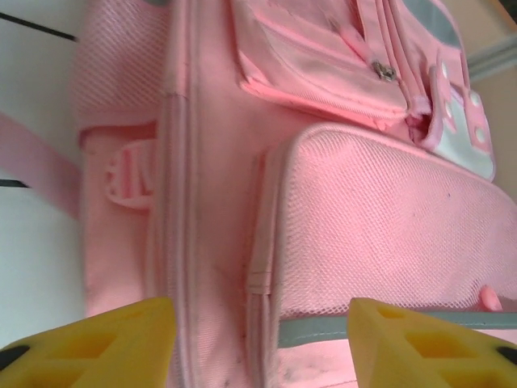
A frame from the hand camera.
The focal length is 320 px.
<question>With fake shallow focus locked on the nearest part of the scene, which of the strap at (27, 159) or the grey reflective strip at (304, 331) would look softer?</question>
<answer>the strap</answer>
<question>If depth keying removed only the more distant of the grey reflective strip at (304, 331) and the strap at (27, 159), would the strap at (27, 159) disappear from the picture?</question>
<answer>yes</answer>
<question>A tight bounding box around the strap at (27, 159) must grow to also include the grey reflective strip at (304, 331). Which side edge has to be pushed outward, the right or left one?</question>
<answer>right</answer>
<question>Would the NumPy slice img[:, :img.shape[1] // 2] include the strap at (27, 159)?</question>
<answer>yes</answer>
